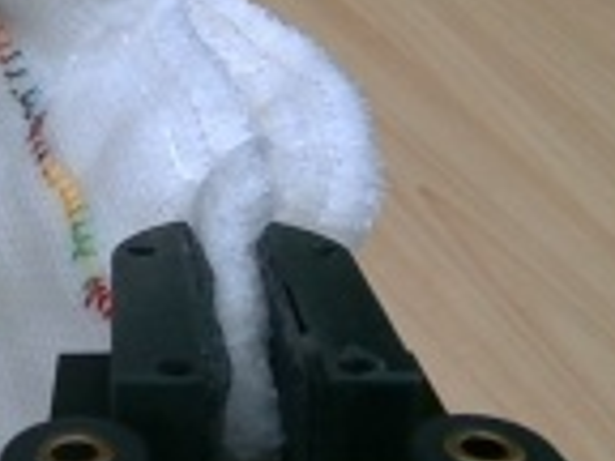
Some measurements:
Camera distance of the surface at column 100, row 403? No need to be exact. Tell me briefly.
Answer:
Around 8 centimetres.
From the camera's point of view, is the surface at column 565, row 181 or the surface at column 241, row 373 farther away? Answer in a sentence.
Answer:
I think the surface at column 565, row 181.
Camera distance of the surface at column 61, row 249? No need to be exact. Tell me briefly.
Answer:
About 10 centimetres from the camera.
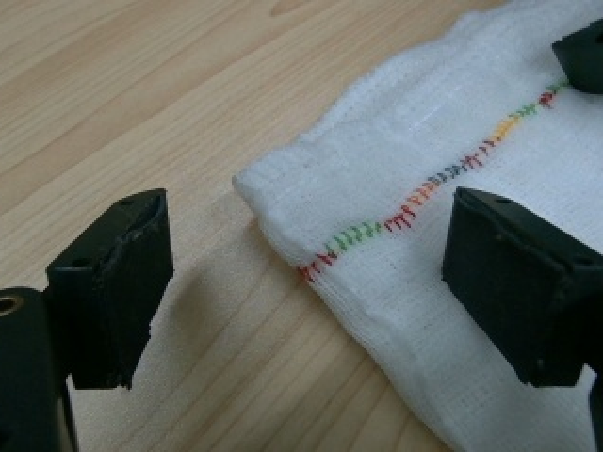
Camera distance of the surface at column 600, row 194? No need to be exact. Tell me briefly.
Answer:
Around 11 centimetres.
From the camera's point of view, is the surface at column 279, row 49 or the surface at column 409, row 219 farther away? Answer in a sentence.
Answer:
I think the surface at column 279, row 49.
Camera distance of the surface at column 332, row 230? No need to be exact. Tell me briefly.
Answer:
About 9 centimetres from the camera.
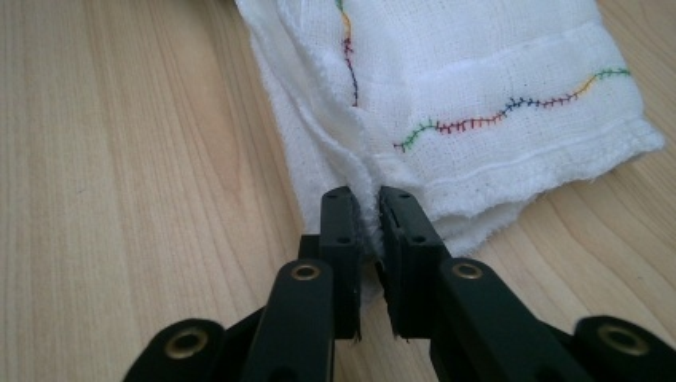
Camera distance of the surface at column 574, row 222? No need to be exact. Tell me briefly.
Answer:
Around 13 centimetres.
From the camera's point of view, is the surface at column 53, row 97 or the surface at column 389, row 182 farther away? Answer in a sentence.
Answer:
I think the surface at column 53, row 97.
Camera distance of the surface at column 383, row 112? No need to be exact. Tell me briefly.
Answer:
About 11 centimetres from the camera.
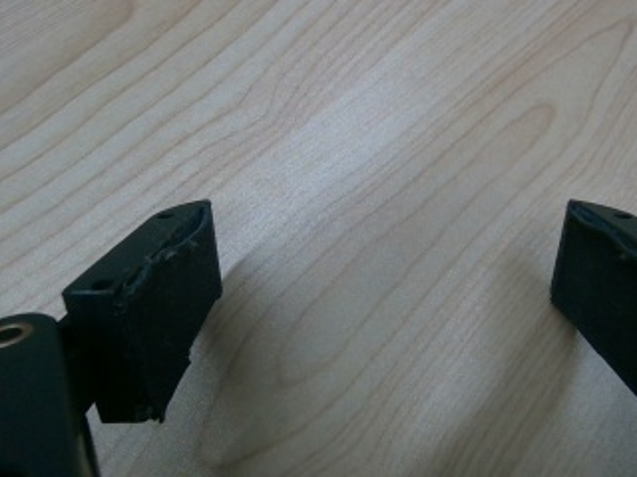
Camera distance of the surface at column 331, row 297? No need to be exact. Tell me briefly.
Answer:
Around 10 centimetres.
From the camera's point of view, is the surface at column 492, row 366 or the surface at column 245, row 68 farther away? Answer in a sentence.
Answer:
I think the surface at column 245, row 68.
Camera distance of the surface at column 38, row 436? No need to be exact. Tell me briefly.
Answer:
About 5 centimetres from the camera.
